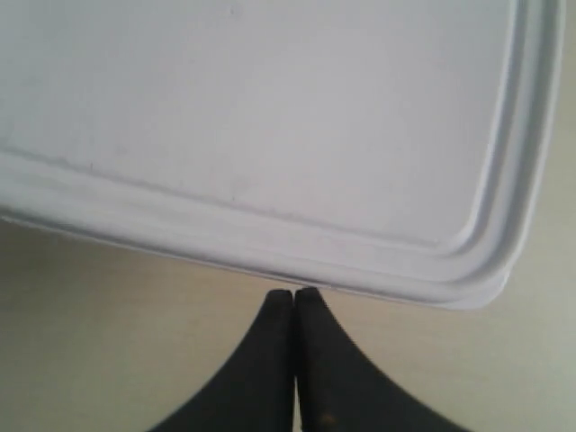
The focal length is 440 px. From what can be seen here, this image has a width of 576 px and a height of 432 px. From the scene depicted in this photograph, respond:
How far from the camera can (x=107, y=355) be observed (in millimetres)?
164

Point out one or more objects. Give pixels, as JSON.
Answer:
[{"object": "container", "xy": [270, 135]}]

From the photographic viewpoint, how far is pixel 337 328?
0.094 m

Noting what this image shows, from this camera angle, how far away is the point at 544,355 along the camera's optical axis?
183 mm

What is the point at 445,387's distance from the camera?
17.7 centimetres

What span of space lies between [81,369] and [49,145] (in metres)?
0.081

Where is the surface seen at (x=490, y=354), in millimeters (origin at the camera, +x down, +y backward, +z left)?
(63, -181, -82)

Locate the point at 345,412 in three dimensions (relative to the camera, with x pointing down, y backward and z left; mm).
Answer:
(31, -65, -8)

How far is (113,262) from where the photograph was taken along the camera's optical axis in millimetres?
167

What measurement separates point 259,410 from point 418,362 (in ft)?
0.425

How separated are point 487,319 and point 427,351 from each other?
0.094 feet

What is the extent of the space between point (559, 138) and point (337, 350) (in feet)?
0.538

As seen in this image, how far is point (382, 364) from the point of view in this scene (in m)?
0.176

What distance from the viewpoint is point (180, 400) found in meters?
0.165

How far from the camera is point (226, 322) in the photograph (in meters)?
0.170
